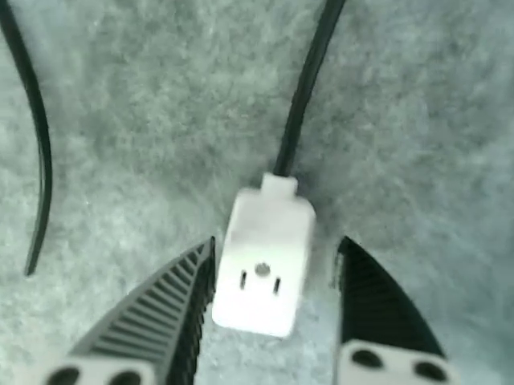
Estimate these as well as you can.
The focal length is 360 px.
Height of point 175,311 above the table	0.058 m
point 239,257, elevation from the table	0.019 m
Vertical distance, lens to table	0.129 m
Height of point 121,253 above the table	0.000 m
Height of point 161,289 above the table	0.050 m
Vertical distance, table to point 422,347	0.064 m
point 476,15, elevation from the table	0.000 m
